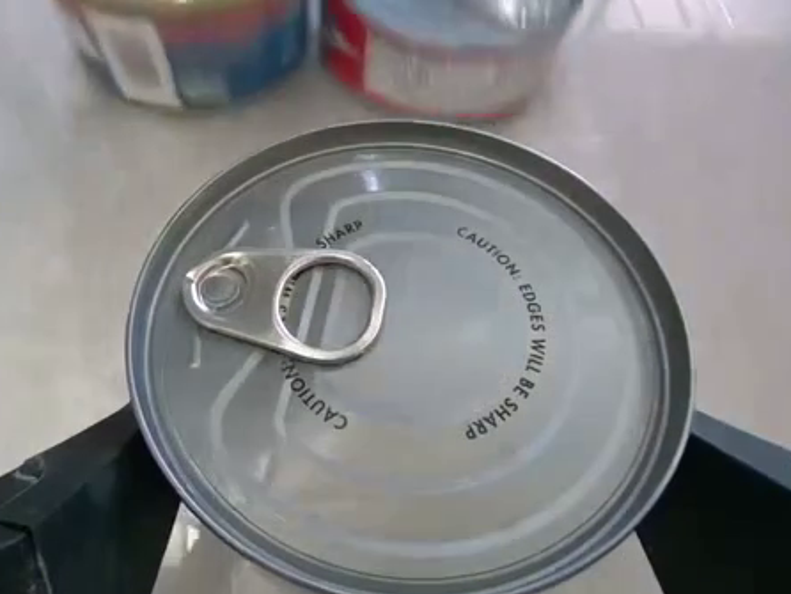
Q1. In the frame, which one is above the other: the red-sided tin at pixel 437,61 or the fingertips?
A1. the red-sided tin at pixel 437,61

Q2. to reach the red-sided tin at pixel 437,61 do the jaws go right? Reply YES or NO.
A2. YES

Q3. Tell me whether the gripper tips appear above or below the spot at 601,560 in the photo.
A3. above

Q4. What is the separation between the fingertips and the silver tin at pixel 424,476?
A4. 1.2 in

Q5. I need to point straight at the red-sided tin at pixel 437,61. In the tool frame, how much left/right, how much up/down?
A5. right: 0.5 in / up: 2.6 in

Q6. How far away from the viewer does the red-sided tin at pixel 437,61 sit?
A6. 6.5 in

